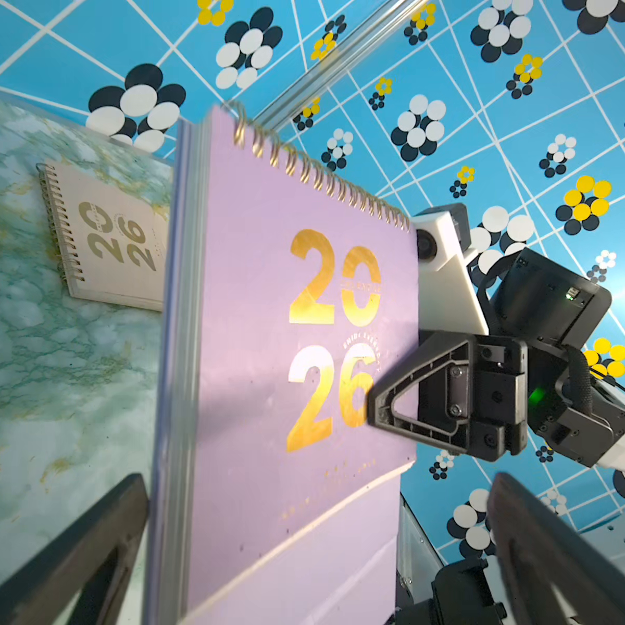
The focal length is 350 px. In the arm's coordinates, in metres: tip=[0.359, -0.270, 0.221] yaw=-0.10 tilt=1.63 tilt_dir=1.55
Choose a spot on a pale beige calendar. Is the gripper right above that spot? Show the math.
Pale beige calendar: pixel (113, 244)
Going straight down, the gripper lands at: (221, 544)
Offset right in the picture ≈ -0.124 m
Offset up in the picture ≈ 0.309 m
Picture right, in the arm's axes = (cos(yaw), sin(yaw)) = (cos(-0.10), sin(-0.10)) = (0.995, -0.100)
Picture up, in the arm's axes = (-sin(yaw), cos(yaw)) = (0.100, 0.995)
Move = offset right × picture right + offset up × picture up = -0.124 × (0.995, -0.100) + 0.309 × (0.100, 0.995) = (-0.092, 0.320) m
Goal = tip + move = (0.359, -0.270) + (-0.092, 0.320) = (0.267, 0.050) m
Distance to move = √((-0.092)² + 0.320²) = 0.333 m
Lined up (within 0.02 m)? 0.333 ≥ 0.02, so no
